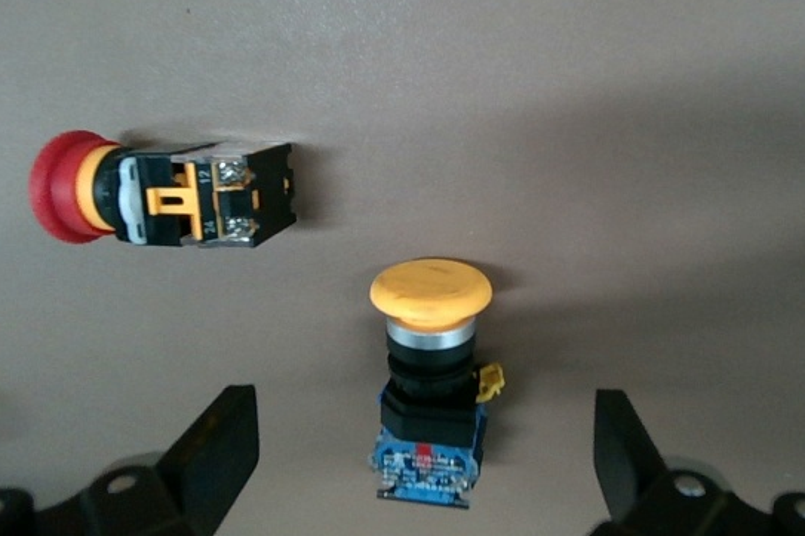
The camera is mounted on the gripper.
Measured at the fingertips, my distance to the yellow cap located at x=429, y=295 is 0.032 meters.
